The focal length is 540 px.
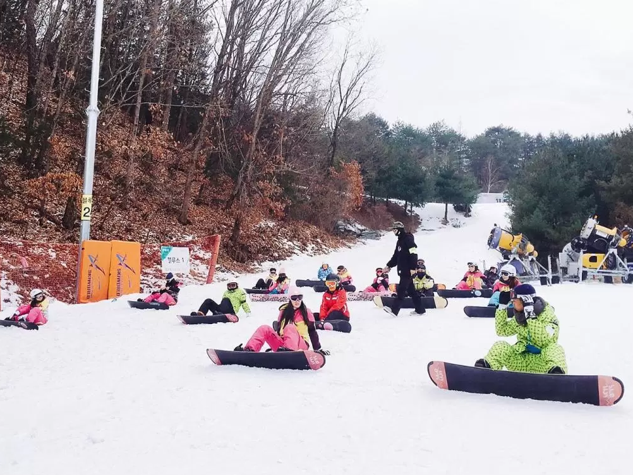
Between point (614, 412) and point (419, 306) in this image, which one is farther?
point (419, 306)

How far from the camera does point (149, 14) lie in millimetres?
17353

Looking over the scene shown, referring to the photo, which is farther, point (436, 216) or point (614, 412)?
point (436, 216)

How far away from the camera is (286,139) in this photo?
1013 inches

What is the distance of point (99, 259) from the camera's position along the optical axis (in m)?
12.7

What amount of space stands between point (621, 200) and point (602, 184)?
4.28ft

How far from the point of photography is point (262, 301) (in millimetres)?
13409

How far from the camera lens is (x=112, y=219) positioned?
18.8 meters

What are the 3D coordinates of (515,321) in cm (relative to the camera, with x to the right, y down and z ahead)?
(208, 87, 565)

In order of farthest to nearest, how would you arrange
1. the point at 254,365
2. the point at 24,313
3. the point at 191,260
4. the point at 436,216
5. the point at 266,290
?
the point at 436,216 → the point at 191,260 → the point at 266,290 → the point at 24,313 → the point at 254,365

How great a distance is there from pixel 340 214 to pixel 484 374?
91.7 feet

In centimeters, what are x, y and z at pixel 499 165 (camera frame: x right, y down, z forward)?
(2661, -1053, 7855)

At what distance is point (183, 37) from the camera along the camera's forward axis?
1800cm

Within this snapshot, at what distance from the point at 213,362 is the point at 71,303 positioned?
7359 millimetres

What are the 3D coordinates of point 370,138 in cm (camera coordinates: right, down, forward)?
(472, -870, 4716)

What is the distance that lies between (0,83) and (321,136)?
20315mm

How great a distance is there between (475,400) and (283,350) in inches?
95.6

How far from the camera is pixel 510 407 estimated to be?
481 centimetres

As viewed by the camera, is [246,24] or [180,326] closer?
[180,326]

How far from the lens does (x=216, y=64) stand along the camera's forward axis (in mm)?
22467

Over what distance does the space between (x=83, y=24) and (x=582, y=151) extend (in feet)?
97.4

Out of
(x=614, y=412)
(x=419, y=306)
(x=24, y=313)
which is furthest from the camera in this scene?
(x=419, y=306)

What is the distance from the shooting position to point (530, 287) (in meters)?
5.64
